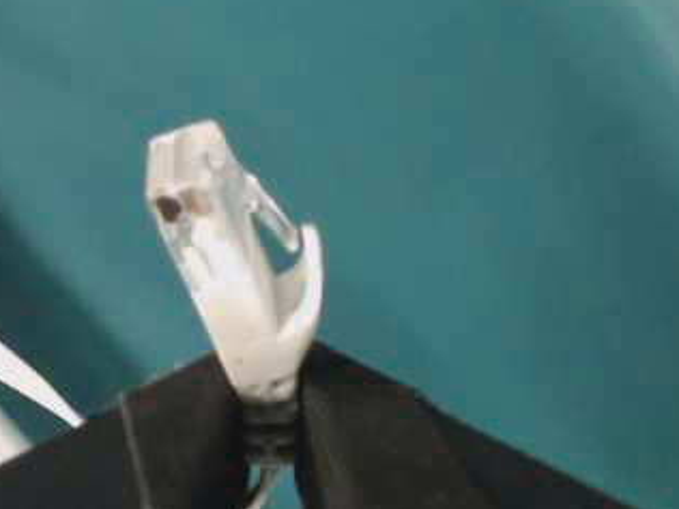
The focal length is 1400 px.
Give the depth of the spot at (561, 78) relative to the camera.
Approximately 26.7 cm
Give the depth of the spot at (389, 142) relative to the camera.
Approximately 26.0 cm
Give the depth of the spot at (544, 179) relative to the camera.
Approximately 26.1 cm
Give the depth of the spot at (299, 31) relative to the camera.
Approximately 26.4 cm
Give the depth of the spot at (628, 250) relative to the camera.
Approximately 25.8 cm
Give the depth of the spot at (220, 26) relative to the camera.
Approximately 26.3 cm
